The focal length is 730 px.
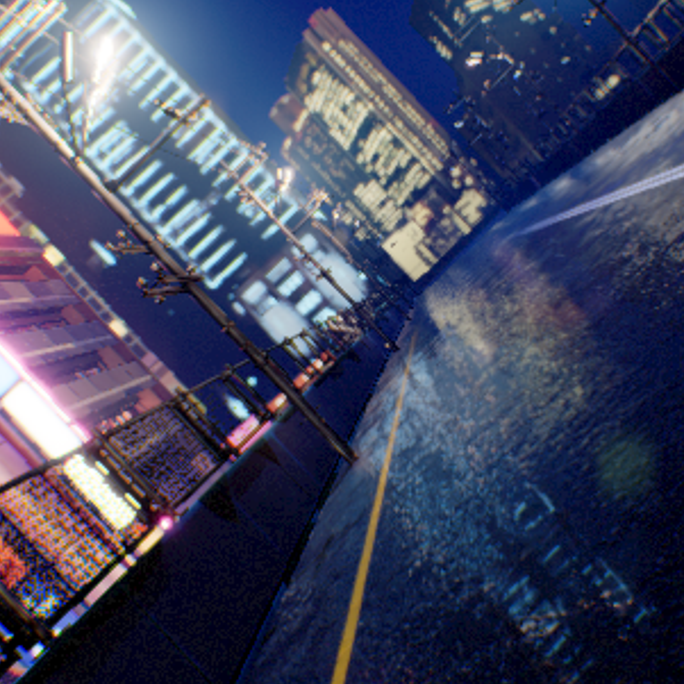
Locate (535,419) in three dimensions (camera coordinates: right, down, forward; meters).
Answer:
(1.59, 0.61, 5.84)

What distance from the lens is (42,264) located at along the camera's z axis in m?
42.8

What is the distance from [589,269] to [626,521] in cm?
665

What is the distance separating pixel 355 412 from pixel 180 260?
219 feet

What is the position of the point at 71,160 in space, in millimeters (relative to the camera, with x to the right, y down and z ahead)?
(-4371, -3020, 12129)

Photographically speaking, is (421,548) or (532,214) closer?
(421,548)

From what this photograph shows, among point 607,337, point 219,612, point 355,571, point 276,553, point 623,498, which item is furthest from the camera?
point 276,553

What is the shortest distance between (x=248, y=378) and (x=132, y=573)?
7533 cm

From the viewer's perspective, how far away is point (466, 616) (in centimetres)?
392

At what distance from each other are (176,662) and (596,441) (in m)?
3.89

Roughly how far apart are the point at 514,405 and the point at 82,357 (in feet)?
123

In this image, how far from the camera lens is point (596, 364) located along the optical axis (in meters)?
5.70

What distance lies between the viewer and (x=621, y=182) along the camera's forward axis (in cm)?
1478

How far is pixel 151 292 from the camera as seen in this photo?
10795 millimetres

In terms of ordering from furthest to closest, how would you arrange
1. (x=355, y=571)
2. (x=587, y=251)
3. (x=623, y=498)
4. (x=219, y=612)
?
(x=587, y=251) → (x=219, y=612) → (x=355, y=571) → (x=623, y=498)

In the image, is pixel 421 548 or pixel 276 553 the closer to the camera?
pixel 421 548

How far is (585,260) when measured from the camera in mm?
10313

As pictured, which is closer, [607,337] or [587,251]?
[607,337]

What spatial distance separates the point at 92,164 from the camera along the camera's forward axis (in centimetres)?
8115

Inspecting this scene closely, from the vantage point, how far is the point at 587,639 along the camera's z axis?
2.87m

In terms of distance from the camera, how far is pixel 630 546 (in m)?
3.14

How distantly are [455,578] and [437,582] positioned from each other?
0.22 meters

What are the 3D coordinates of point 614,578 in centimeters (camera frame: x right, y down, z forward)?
(116, 98, 305)
